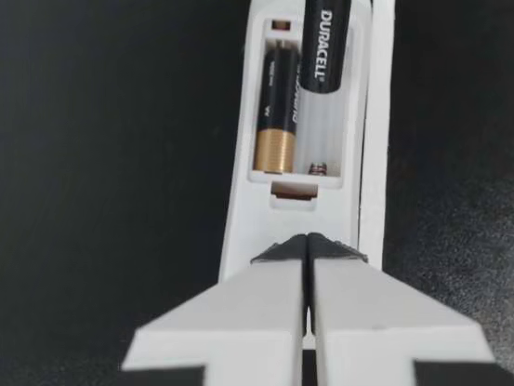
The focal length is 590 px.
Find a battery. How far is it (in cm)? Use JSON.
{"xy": [277, 111], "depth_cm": 21.3}
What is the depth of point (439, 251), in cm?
23.2
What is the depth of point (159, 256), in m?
0.23
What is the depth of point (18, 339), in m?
0.22
